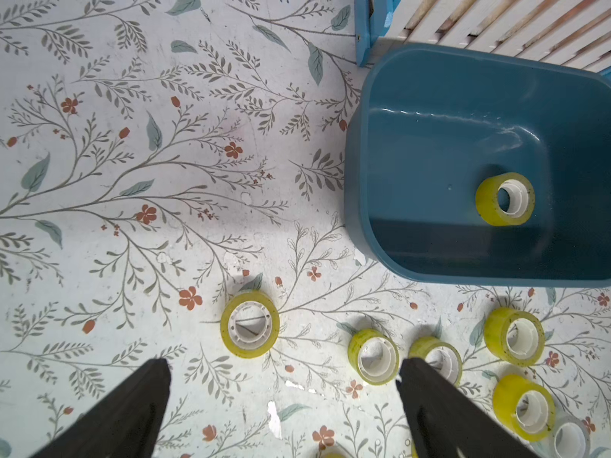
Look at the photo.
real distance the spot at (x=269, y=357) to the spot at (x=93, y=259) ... 6.5 inches
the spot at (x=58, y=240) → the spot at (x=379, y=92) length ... 11.6 inches
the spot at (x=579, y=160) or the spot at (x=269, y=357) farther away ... the spot at (x=579, y=160)
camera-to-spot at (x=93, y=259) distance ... 7.9 inches
